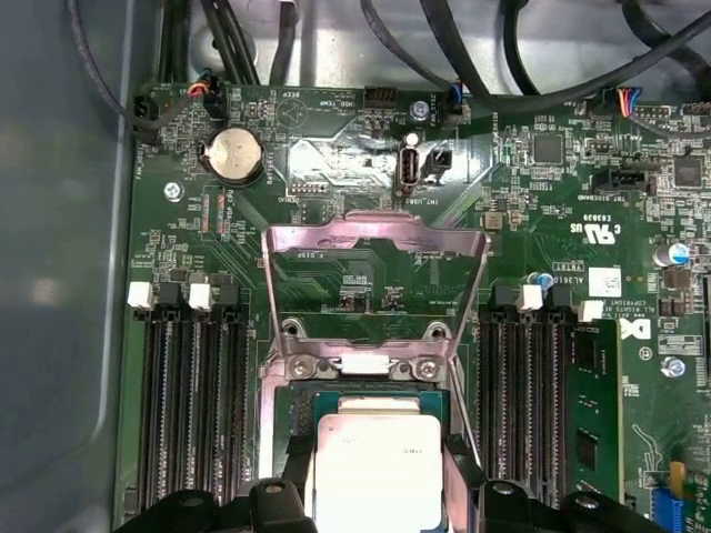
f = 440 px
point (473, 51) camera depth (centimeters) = 19
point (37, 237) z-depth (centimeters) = 12
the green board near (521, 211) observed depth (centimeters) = 17
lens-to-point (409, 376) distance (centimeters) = 16
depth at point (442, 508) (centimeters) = 15
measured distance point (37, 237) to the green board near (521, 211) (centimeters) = 16
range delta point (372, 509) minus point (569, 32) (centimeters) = -5
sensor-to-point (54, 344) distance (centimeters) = 13
